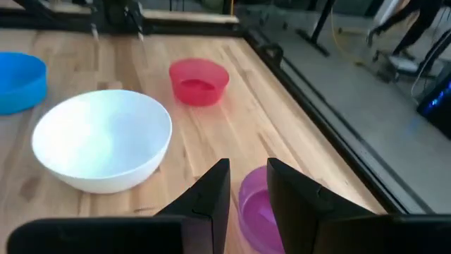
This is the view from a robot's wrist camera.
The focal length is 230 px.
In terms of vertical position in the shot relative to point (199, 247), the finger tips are further up.
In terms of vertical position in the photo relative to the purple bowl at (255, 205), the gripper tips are further up.
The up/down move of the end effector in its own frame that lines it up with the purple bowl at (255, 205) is 15.9 cm down.
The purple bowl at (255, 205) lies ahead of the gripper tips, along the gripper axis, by 16.6 cm.
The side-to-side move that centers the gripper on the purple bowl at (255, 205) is 2.9 cm right.
